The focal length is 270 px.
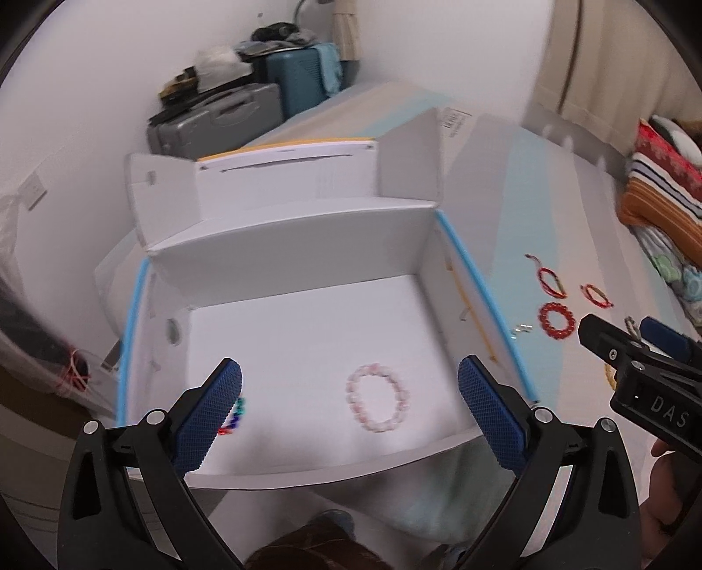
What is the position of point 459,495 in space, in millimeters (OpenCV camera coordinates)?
(119, 224, 212)

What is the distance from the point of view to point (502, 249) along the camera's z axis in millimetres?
428

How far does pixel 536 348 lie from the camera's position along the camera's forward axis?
30.8 centimetres

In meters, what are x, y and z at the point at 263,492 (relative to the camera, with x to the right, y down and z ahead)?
(-0.091, 0.214, 0.215)

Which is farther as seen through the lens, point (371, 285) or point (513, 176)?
point (513, 176)

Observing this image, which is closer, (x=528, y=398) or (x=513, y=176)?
(x=528, y=398)

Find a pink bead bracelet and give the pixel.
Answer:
[378, 404]

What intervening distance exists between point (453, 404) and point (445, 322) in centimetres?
9.8

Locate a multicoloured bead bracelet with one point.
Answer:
(235, 419)

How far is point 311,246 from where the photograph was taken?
0.29 meters

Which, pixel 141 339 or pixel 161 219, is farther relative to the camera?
pixel 161 219

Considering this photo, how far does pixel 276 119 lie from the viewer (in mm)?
817

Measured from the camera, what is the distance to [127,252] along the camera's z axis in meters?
0.40

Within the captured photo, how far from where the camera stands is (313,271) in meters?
0.33

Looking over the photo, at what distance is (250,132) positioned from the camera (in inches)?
29.56

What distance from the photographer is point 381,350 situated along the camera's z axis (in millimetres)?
309

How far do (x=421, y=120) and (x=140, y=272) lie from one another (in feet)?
1.20

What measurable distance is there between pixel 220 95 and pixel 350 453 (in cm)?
98.7

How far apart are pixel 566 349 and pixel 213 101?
1072 millimetres

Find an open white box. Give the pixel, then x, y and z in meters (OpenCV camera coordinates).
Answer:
(307, 263), at (-0.048, -0.031, 0.314)
